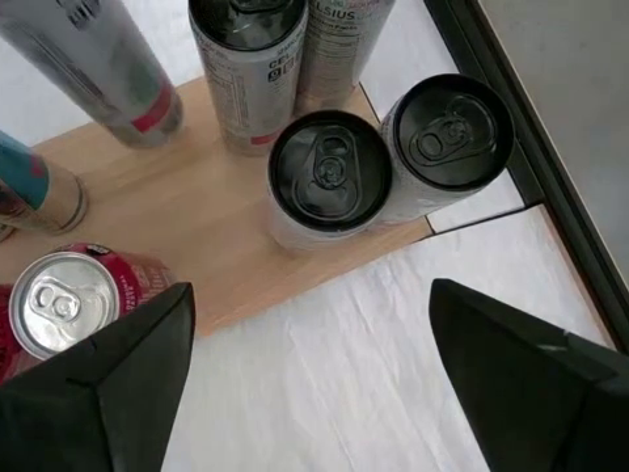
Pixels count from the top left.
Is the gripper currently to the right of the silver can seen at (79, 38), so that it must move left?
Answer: yes
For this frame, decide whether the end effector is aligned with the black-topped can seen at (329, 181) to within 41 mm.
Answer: yes
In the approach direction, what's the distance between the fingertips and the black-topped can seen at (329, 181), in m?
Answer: Roughly 0.082 m.
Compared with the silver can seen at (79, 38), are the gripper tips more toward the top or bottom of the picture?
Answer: The gripper tips are closer to the bottom edge than the silver can seen at (79, 38).
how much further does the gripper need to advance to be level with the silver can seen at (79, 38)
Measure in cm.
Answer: Looks like 10.7 cm.
